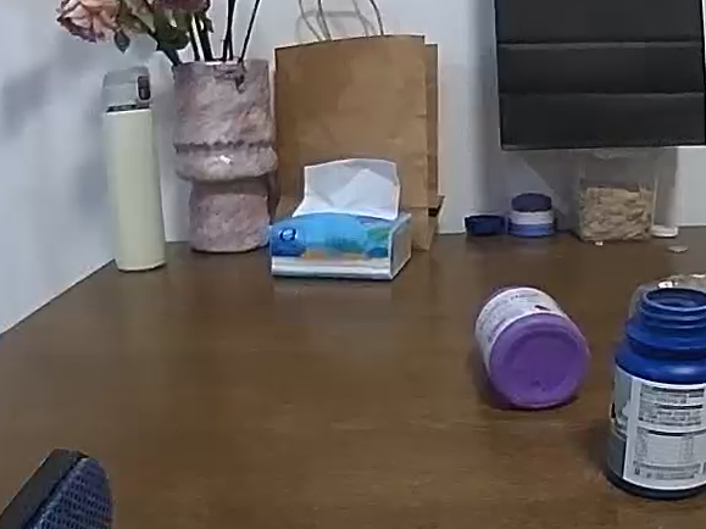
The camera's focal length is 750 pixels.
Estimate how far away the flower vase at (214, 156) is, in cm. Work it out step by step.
Physical size ≈ 12.3 cm
Opposite edges: (176, 158), (273, 154)
Size in pixels = sqrt((273 - 176)^2 + (158 - 154)^2) = 97 px
Depth = focal length * physical size / size in pixels = 750 * 12.3 / 97 = 95.1 cm
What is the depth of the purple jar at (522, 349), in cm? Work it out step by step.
Physical size ≈ 6.2 cm
Opposite edges: (483, 361), (579, 332)
Size in pixels = sqrt((579 - 483)^2 + (361 - 332)^2) = 100 px
Depth = focal length * physical size / size in pixels = 750 * 6.2 / 100 = 46.5 cm
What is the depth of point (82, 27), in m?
0.761
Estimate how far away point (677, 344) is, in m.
0.344
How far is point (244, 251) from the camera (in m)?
0.936
